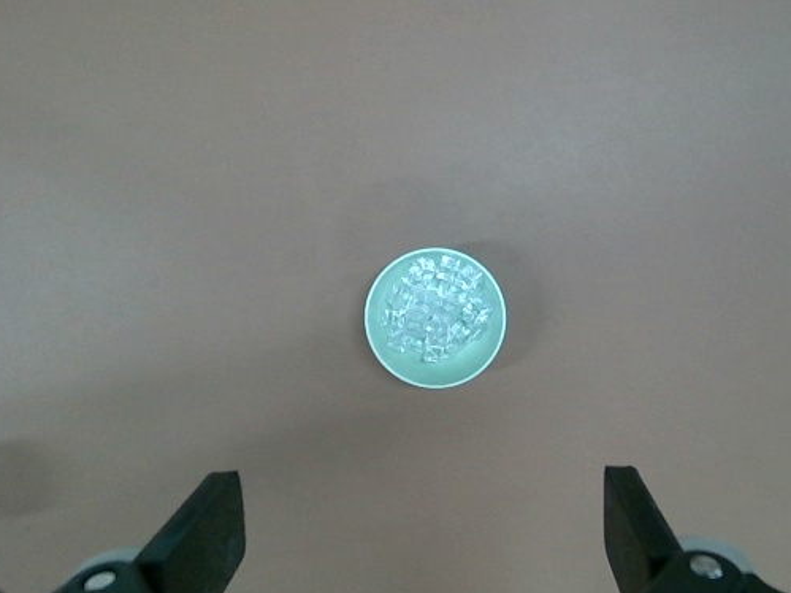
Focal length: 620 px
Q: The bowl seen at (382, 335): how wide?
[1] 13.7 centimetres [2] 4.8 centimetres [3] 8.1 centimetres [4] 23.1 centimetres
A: 1
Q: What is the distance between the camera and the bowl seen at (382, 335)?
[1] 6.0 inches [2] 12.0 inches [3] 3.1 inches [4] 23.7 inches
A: 4
